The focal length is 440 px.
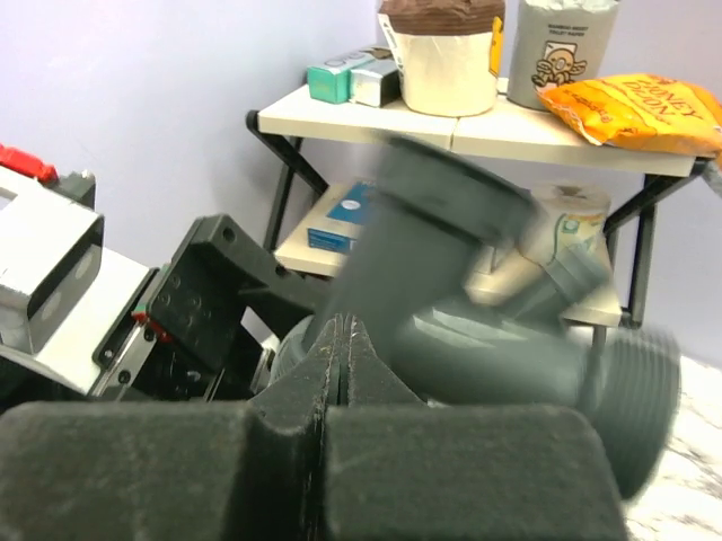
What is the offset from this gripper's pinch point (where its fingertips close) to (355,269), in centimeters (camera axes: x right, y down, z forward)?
(0.3, -2.1, 1.2)

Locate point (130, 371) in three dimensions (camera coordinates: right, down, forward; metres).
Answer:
(-0.092, 0.039, 0.173)

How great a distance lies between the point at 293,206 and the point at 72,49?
0.360 meters

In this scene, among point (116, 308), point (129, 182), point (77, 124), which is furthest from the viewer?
point (129, 182)

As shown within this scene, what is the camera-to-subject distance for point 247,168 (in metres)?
0.681

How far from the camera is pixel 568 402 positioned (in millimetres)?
135

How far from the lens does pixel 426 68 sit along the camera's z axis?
1.590 ft

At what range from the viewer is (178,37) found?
0.522 m

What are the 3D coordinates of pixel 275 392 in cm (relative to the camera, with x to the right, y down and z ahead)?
(-1.8, 2.4, 8.8)

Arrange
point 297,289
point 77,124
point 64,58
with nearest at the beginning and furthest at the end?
point 297,289
point 64,58
point 77,124

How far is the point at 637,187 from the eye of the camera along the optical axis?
62.5 cm

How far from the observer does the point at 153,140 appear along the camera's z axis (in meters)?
0.545

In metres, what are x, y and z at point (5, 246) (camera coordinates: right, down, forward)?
(-0.105, -0.008, 0.128)

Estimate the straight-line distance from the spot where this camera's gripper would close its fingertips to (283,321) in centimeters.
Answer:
8.7

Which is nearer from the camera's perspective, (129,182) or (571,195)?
(129,182)

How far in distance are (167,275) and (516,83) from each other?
507 millimetres

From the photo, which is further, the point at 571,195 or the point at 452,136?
the point at 571,195

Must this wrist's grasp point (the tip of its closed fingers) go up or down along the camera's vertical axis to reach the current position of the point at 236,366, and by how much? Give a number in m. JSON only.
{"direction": "down", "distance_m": 0.030}

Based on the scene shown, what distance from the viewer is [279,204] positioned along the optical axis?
0.667 meters

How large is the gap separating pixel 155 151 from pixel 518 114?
0.446m

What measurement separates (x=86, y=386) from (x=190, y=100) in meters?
0.493

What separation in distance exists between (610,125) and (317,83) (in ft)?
1.108

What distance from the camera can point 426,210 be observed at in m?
0.151

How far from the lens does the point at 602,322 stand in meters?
0.545

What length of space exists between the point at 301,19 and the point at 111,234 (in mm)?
415

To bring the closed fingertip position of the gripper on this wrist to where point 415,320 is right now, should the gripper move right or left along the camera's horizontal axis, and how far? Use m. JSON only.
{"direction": "right", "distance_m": 0.024}

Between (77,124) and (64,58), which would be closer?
(64,58)
